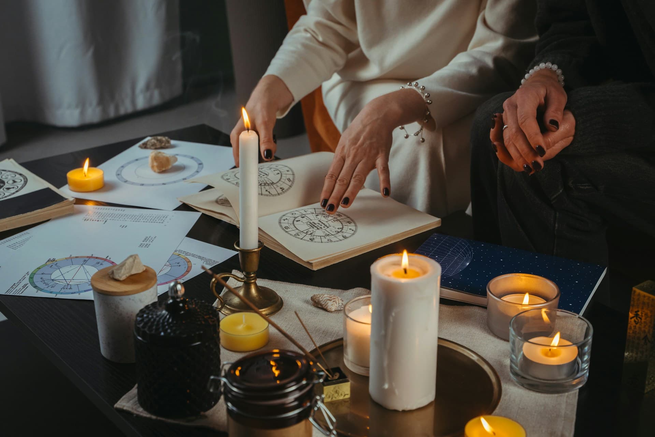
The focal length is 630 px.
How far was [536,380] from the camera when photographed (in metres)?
0.62

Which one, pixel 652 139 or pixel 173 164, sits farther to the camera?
pixel 173 164

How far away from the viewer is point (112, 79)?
118 inches

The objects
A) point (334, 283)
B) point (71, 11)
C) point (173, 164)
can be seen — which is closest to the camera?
point (334, 283)

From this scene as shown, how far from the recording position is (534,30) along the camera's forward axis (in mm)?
1420

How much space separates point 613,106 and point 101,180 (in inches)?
36.3

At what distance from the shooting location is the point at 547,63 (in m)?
1.15

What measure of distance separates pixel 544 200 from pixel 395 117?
0.32 metres

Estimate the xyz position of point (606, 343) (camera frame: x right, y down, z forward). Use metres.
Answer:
(0.32, 0.14, 0.73)

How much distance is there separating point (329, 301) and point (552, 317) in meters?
0.26

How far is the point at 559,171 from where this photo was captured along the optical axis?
1.08m

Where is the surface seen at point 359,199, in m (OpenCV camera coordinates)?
(0.06, -0.04, 1.16)

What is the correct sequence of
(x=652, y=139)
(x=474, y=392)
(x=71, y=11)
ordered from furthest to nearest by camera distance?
(x=71, y=11), (x=652, y=139), (x=474, y=392)

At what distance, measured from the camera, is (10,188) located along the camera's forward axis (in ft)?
3.79

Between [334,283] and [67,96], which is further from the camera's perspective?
[67,96]

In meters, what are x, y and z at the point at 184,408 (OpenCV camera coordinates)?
(-0.13, 0.17, 0.58)

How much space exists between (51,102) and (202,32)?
810 mm

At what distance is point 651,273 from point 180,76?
2.46 m

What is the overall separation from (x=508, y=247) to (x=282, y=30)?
1974 mm

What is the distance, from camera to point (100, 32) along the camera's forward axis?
2898 millimetres

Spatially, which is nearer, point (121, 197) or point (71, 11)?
point (121, 197)

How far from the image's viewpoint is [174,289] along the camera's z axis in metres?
0.54

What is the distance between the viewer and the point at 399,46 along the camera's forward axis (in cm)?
152
